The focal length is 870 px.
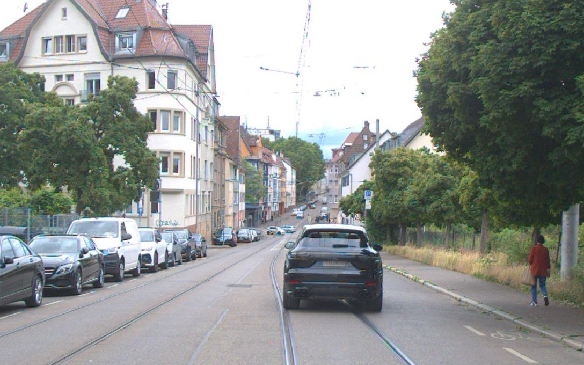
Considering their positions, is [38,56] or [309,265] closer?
[309,265]

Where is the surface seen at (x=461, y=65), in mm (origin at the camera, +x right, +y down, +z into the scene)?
(3113, -2038, 15910)

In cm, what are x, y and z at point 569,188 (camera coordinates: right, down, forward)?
(538, 11, 1663)

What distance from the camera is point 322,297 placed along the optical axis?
636 inches

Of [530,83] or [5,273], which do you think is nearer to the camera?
[530,83]

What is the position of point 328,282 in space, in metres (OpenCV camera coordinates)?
(0.67, 1.77, 16.04)

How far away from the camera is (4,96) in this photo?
5923 cm

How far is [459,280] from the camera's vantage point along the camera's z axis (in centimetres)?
2907

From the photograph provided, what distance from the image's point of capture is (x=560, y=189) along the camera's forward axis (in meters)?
17.1

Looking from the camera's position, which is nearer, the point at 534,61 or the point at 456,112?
the point at 534,61

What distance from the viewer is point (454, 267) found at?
3541 cm

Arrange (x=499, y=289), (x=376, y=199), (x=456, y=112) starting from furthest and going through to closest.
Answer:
(x=376, y=199), (x=499, y=289), (x=456, y=112)

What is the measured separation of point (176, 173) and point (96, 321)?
60.9m

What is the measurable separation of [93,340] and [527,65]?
8.22m

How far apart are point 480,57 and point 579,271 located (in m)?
8.84

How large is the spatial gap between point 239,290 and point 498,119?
10.1m

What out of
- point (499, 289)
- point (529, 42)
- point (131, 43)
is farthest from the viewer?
point (131, 43)

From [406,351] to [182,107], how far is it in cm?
6256

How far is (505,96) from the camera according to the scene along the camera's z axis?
14.8 meters

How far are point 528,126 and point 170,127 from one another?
190 feet

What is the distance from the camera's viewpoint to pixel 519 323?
16459 mm

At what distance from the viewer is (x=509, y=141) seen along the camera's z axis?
16.0 m

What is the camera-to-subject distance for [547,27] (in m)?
14.0
